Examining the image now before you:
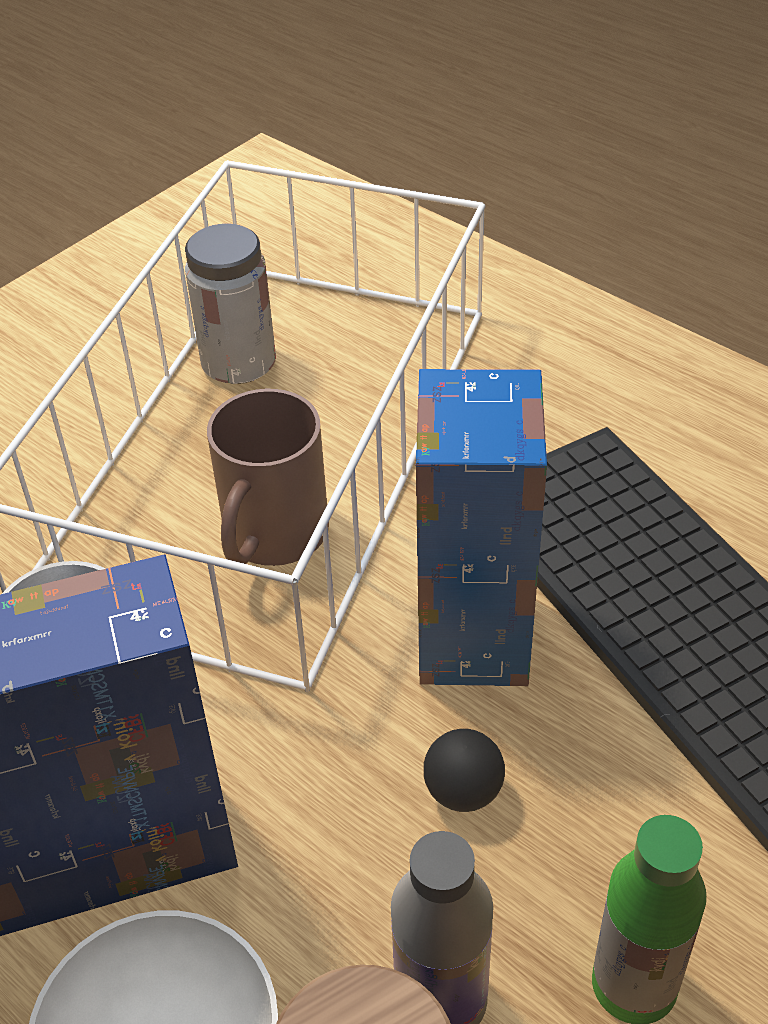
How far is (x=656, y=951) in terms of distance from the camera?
2.120 feet

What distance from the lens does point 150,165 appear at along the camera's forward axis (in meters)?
2.847

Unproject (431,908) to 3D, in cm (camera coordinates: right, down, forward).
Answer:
(2.2, 18.4, 62.0)

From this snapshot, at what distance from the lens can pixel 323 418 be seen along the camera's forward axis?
1.044 metres

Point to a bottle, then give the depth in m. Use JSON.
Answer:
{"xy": [650, 922], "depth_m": 0.632}

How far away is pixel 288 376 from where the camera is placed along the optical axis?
108.0cm

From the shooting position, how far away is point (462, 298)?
1.049m

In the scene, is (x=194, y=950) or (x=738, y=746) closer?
(x=194, y=950)

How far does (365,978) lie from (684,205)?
233.3 cm

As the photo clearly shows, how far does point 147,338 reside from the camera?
111.8cm

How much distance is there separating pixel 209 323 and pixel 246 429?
0.129m

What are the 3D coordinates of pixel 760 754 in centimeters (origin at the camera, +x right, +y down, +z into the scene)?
(22.7, 14.6, 80.2)

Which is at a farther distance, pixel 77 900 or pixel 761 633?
pixel 761 633

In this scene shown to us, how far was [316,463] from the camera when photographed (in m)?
0.898

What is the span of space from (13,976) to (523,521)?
14.93 inches

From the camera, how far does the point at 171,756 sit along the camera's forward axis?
68.3 cm

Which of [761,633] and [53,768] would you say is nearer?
[53,768]

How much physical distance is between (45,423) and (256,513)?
0.243 meters
